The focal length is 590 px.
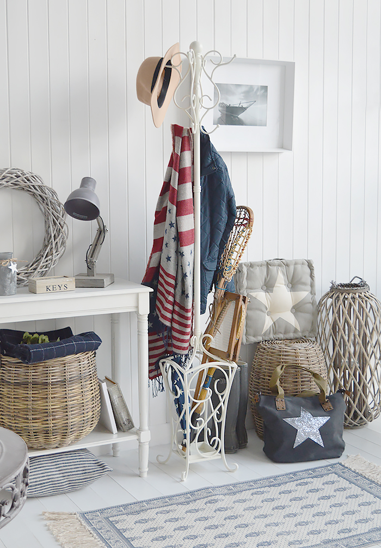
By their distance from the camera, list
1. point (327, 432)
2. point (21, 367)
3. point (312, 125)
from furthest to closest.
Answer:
point (312, 125) > point (327, 432) > point (21, 367)

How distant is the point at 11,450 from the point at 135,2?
217cm

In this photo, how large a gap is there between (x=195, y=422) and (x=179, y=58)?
160 centimetres

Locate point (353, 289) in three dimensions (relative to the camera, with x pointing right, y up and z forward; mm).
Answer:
(824, -78, 2994)

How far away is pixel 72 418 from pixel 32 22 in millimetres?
1616

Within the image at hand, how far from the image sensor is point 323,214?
318 centimetres

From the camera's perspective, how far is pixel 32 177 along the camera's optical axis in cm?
242

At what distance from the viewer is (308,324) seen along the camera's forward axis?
3.03 meters

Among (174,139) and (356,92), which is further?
(356,92)

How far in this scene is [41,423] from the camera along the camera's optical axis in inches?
87.1

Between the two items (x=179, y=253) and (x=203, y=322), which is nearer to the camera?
(x=179, y=253)

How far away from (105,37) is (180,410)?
166 cm

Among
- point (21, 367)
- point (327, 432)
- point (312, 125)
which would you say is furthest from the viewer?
point (312, 125)

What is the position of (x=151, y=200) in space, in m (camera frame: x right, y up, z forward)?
(-0.18, 0.34, 2.75)

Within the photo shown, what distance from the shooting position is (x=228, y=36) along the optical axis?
2.82 metres

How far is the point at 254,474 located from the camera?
2506 millimetres

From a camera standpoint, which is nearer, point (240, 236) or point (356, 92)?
point (240, 236)

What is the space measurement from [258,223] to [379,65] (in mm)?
1132

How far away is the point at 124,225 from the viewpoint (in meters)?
2.70

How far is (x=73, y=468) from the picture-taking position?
235cm

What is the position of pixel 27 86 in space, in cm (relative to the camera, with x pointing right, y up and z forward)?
(-68, 78, 247)

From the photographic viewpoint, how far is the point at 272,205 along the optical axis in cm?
304

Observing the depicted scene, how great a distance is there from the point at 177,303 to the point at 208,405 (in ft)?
2.09
